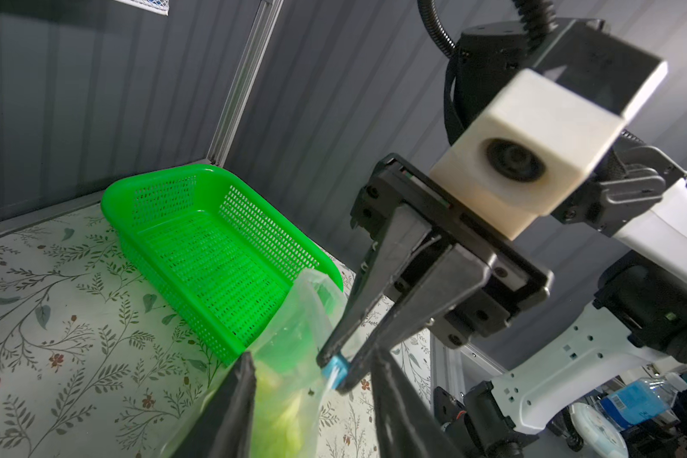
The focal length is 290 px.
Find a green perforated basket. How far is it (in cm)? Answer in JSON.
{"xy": [213, 246], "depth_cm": 57.5}
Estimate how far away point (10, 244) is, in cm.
40.1
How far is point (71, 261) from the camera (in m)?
0.426
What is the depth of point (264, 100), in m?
0.755
